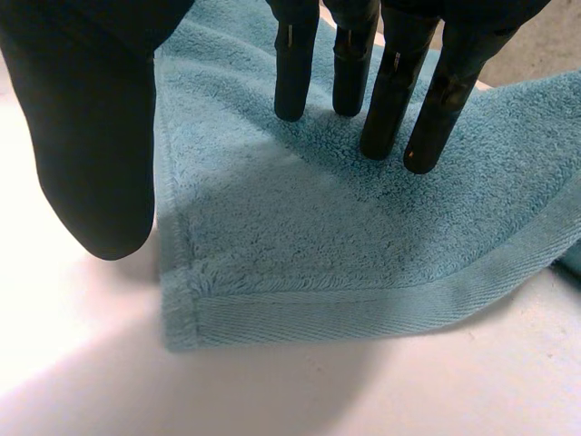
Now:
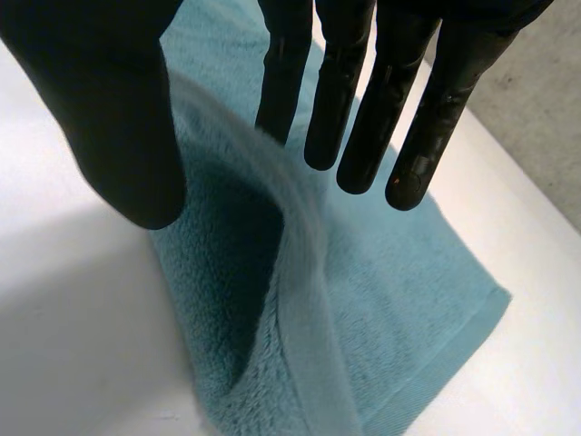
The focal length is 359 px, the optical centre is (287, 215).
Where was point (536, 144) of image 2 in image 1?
out of view
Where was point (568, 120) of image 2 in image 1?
out of view
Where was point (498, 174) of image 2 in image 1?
out of view
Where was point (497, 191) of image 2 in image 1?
out of view
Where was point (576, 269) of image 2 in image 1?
out of view
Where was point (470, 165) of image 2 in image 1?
out of view
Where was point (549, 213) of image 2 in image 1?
out of view
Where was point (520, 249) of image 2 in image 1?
out of view
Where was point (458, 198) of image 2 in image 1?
out of view
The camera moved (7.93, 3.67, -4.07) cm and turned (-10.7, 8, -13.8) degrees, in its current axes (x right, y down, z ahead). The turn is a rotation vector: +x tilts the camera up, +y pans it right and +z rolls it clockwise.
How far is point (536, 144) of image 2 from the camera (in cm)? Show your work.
In image 1: out of view, so can't triangulate
Estimated depth ≈ 61.7 cm
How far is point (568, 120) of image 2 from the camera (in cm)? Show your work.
In image 1: out of view, so can't triangulate
Estimated depth ≈ 58.2 cm
